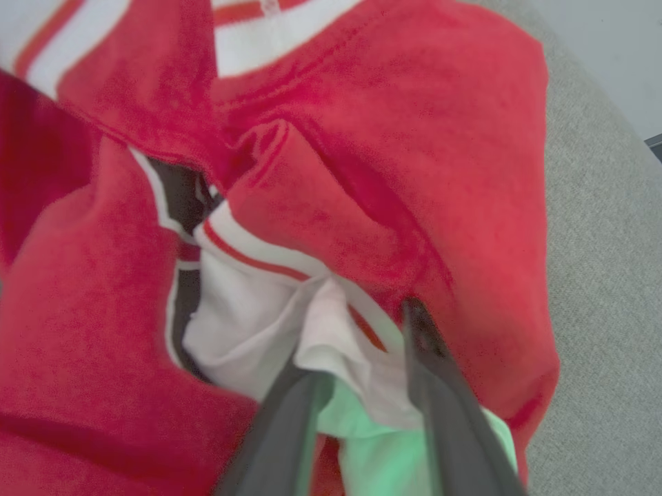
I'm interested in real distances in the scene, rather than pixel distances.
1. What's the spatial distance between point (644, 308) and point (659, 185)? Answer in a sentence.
Taking depth into account, point (644, 308) and point (659, 185) are 79 millimeters apart.
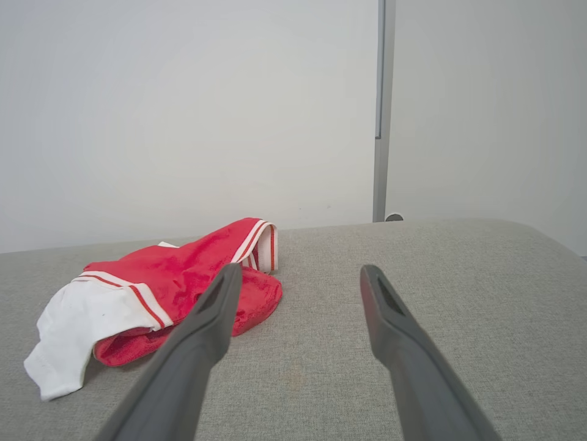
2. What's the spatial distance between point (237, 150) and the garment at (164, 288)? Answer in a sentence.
Taking depth into account, point (237, 150) and the garment at (164, 288) are 390 millimeters apart.
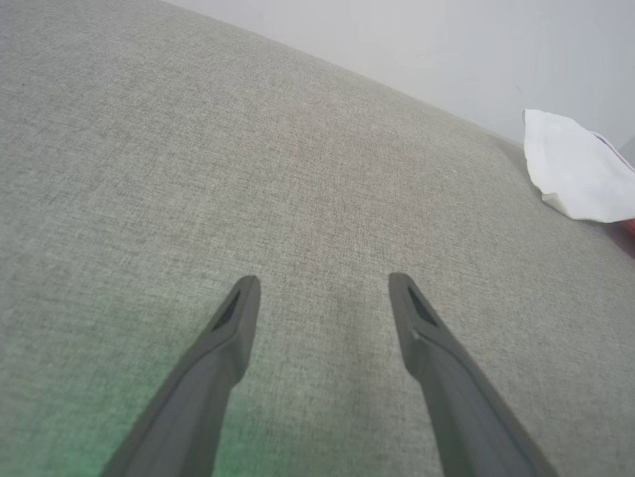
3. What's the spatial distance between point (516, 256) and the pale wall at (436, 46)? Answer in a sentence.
Taking depth into account, point (516, 256) and the pale wall at (436, 46) are 408 millimeters apart.
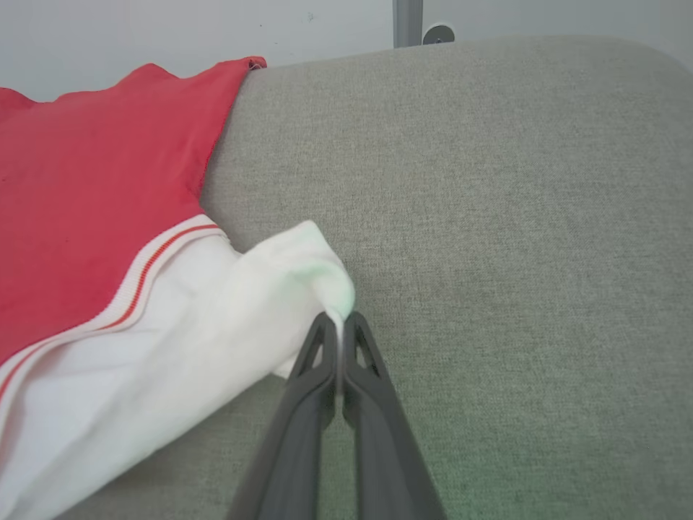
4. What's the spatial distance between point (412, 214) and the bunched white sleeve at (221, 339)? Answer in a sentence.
Taking depth into account, point (412, 214) and the bunched white sleeve at (221, 339) are 112 millimeters apart.
